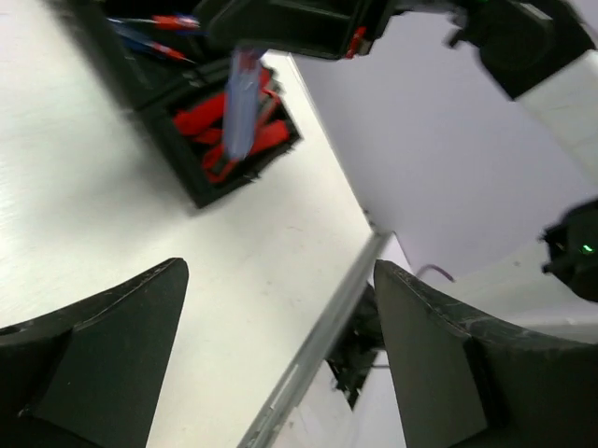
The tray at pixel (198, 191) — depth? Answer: 15.9 in
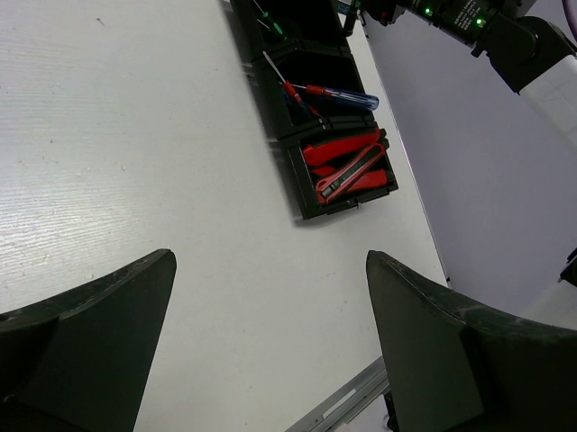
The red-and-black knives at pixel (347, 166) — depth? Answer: 20.9 in
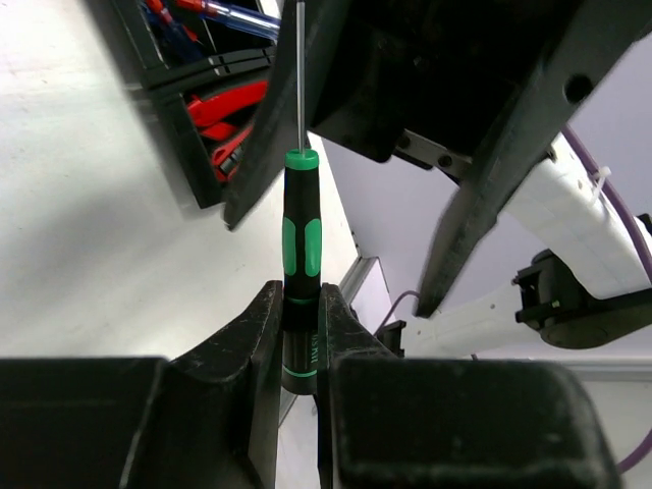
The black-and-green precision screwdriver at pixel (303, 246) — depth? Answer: 5.0 in
